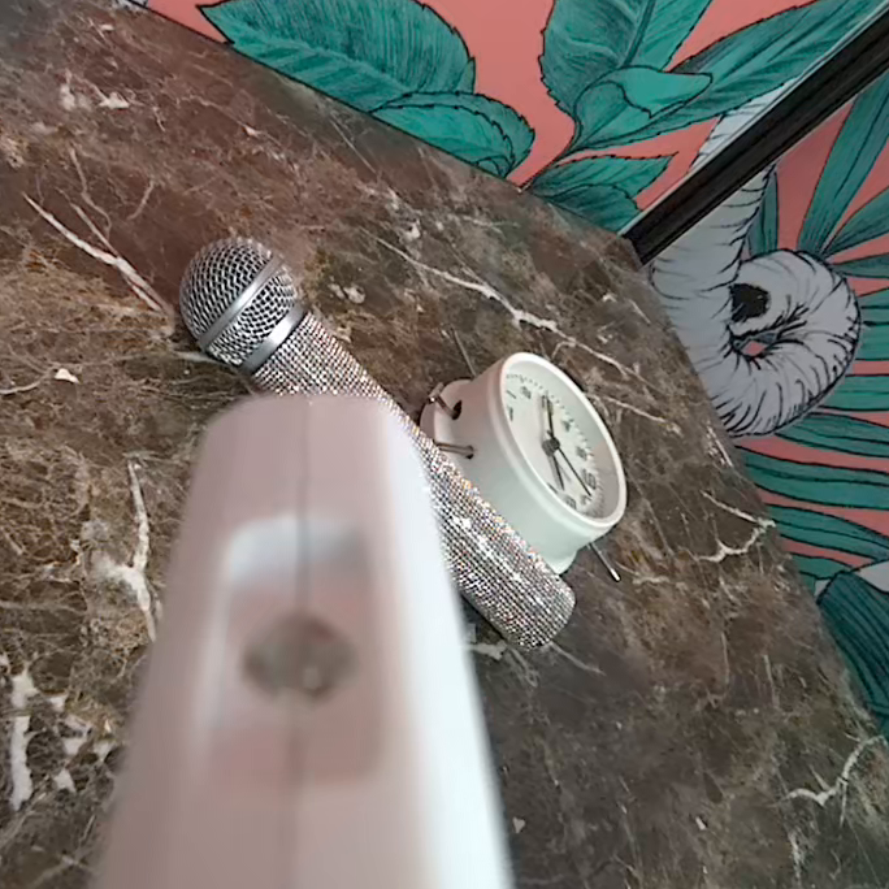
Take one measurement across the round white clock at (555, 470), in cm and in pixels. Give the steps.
Actual size ~ 10.4 cm
Edges: (473, 378), (608, 528)
Apparent size = sqrt((608 - 473)**2 + (528 - 378)**2) = 202 px
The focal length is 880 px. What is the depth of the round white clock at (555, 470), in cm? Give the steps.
Depth = focal length * actual size / apparent size = 880 * 10.4 / 202 = 45.3 cm
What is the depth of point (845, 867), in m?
0.551
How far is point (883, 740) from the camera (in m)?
0.683
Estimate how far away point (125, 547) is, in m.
0.323
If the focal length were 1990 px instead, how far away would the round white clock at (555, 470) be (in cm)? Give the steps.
Depth = focal length * actual size / apparent size = 1990 * 10.4 / 202 = 102.5 cm
